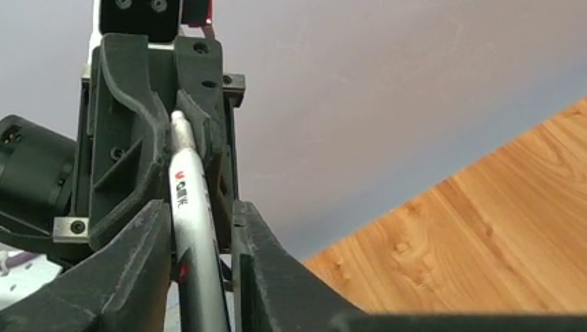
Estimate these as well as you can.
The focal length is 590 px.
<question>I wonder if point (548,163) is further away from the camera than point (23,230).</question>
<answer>yes</answer>
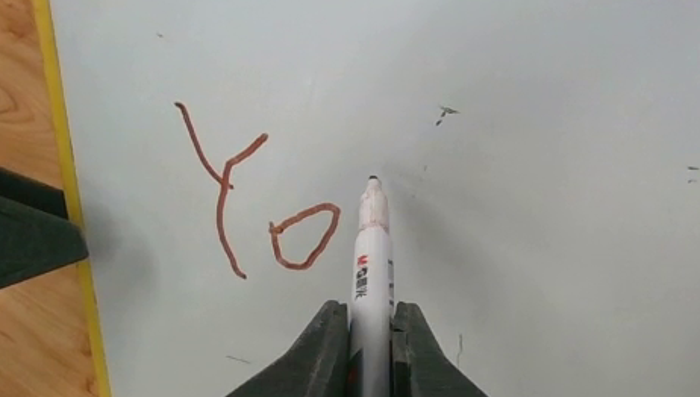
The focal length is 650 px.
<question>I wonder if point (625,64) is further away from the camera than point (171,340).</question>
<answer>no</answer>
